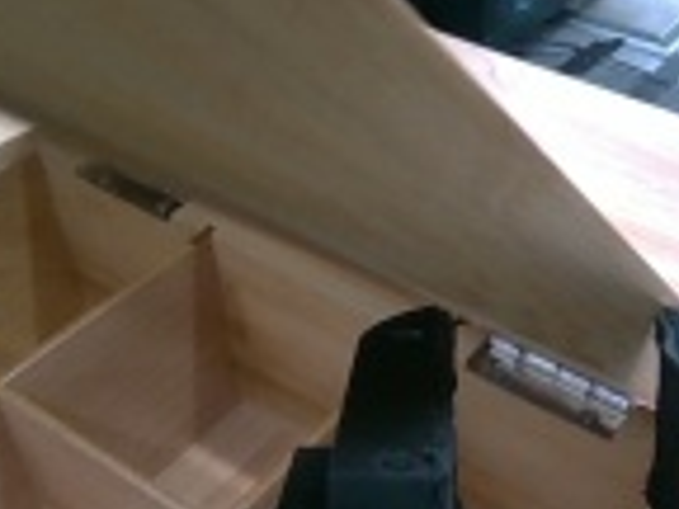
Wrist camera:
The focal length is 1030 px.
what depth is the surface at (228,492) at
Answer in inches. 11.8 in.
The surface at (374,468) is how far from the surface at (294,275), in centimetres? 18.8 cm
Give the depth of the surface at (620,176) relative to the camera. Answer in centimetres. Estimated at 41.7 cm.
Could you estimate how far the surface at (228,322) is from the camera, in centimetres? That's 29.5 cm.
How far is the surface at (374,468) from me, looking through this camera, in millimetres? I'd say 77 mm.
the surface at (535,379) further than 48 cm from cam No
